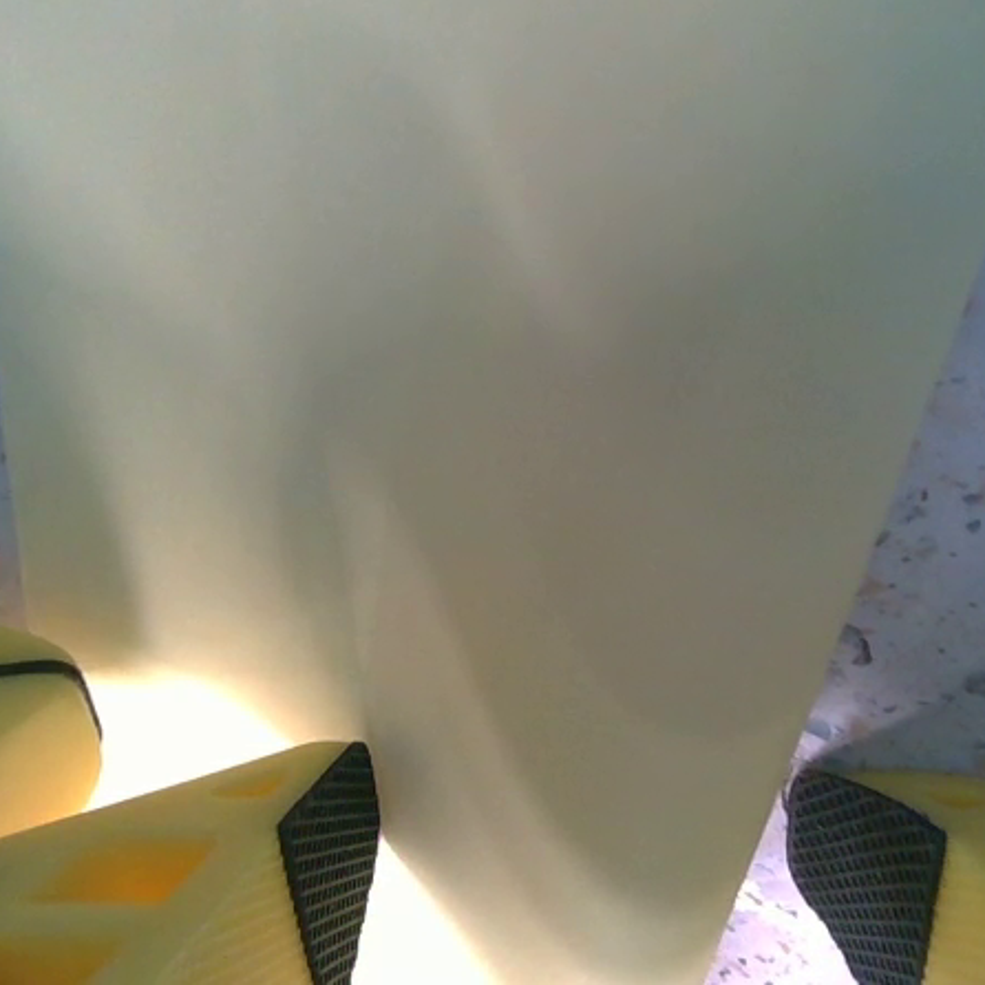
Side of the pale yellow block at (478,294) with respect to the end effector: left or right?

Left.

